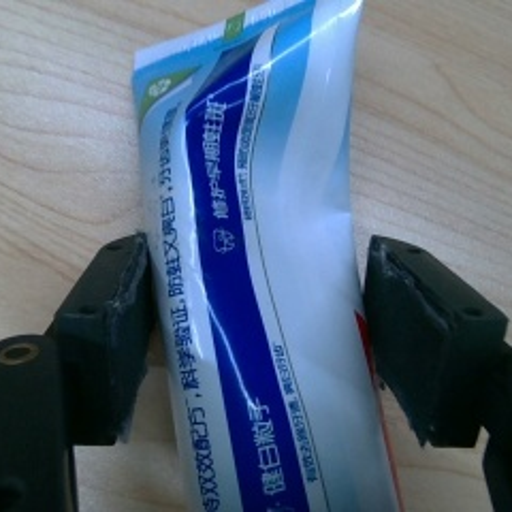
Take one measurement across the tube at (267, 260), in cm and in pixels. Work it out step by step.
Actual size ≈ 3.7 cm
Edge pixels: (152, 269), (355, 254)
Apparent size = sqrt((355 - 152)^2 + (269 - 254)^2) = 204 px
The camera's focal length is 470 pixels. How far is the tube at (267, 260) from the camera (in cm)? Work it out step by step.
Depth = focal length * actual size / apparent size = 470 * 3.7 / 204 = 8.5 cm
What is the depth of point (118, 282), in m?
0.076
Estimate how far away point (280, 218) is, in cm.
9.2
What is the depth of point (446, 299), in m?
0.071
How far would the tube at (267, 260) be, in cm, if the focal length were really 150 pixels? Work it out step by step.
Depth = focal length * actual size / apparent size = 150 * 3.7 / 204 = 2.7 cm
